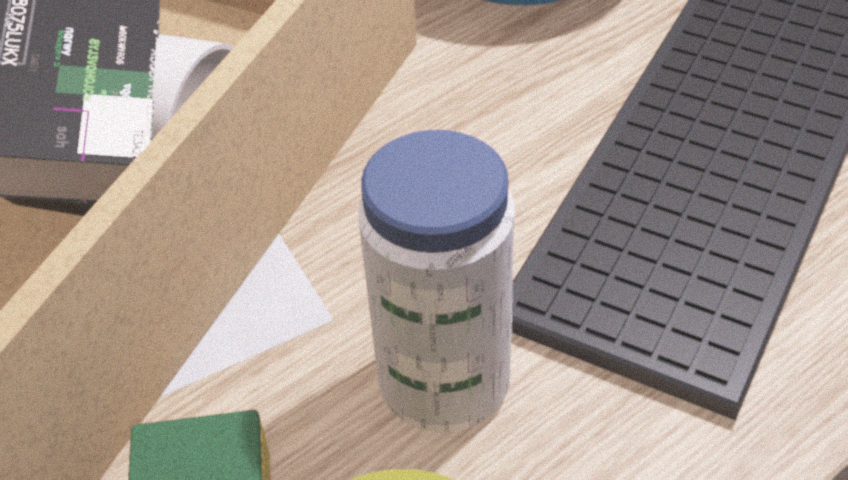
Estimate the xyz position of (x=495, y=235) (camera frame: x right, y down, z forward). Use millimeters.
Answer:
(29, -2, 466)

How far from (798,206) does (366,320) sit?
0.242 m

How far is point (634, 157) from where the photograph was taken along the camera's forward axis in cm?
65.2

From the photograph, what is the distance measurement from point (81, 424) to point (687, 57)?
421 millimetres

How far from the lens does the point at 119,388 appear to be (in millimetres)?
536

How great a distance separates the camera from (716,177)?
0.639 m

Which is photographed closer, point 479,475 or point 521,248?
point 479,475

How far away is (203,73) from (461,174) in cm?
26.9

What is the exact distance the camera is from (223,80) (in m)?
0.552

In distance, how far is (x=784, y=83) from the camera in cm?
69.0

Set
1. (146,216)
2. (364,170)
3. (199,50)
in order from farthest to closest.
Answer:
1. (199,50)
2. (146,216)
3. (364,170)

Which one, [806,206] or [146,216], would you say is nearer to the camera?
[146,216]

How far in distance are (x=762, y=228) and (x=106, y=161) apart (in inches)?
13.38

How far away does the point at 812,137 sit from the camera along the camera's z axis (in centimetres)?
65.7

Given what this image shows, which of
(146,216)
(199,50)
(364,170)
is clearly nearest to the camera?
(364,170)

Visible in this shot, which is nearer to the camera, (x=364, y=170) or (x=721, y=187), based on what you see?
(x=364, y=170)

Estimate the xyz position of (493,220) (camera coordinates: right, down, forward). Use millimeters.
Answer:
(28, -8, 458)

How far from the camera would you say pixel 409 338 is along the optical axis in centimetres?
49.8

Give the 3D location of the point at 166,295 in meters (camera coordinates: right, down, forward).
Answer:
(-0.124, 0.027, 0.551)

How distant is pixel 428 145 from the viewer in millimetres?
479

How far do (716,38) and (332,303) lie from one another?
0.996ft

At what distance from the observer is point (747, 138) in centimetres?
65.9

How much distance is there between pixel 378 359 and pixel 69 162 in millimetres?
174
